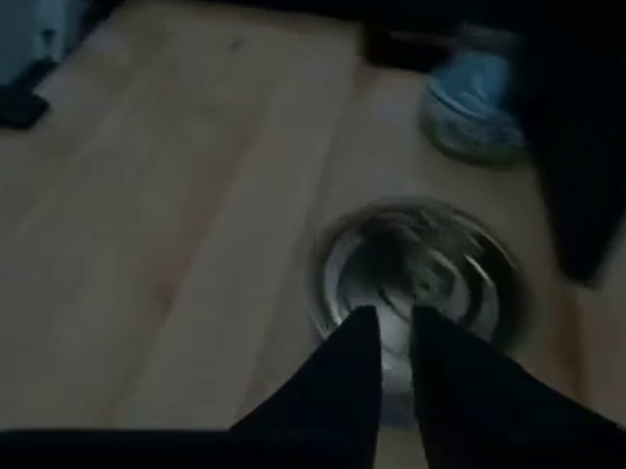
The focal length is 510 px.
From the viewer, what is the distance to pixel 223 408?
0.675ft

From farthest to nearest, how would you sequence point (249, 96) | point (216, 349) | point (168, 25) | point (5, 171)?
point (168, 25), point (249, 96), point (5, 171), point (216, 349)

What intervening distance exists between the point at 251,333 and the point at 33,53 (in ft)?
0.925

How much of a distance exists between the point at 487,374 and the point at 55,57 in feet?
1.250

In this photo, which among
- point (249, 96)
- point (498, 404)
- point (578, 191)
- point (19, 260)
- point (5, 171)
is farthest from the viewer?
point (249, 96)

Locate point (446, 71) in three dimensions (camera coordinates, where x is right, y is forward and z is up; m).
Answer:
(0.080, 0.298, 0.097)

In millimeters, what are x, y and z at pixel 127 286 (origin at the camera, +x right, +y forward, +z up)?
(-87, 244, -25)

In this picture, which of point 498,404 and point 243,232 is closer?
point 498,404

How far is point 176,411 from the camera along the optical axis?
0.674 ft

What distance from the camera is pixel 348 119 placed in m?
0.322

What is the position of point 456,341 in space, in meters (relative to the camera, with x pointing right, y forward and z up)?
(0.024, 0.083, -0.018)

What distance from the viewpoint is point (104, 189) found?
285mm

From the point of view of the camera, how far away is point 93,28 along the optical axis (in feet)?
1.283

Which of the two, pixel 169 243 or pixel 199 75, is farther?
pixel 199 75

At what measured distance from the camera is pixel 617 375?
21.0 cm

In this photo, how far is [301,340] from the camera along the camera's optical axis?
8.83 inches

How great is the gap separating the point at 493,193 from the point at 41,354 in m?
0.237

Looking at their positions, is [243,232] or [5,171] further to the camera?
[5,171]

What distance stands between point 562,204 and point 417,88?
7.19 inches

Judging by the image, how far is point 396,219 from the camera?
23.8 centimetres

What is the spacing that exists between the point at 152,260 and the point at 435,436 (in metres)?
0.198

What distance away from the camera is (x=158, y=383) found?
0.700ft

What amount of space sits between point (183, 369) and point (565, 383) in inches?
6.39
